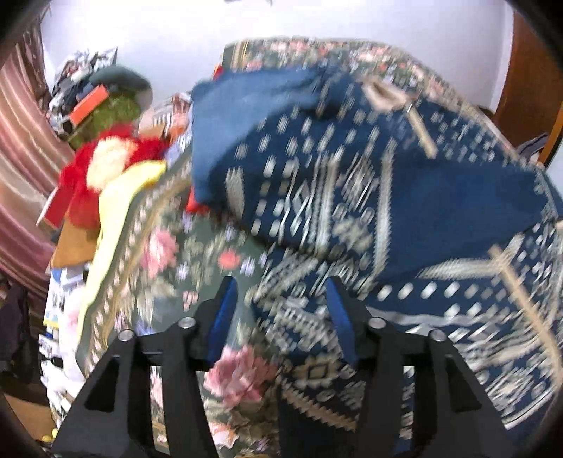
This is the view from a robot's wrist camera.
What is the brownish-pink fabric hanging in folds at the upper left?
A curtain

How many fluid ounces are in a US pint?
16 fluid ounces

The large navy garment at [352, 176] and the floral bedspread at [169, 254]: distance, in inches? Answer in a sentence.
The distance of the large navy garment at [352, 176] from the floral bedspread at [169, 254] is about 8.1 in.

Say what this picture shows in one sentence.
A dark blue garment with a white pattern is spread out on a floral bedspread, with two black gripper fingers in front of it.

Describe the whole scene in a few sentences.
A navy garment with white patterned areas lies across a bed covered in a dark floral fabric with pink flowers. A pile of colourful items, including something red and fluffy and something yellow, sits along the left side near a brownish-pink curtain. Two black gripper fingers reach in from the bottom, and a pale wall is behind the bed.

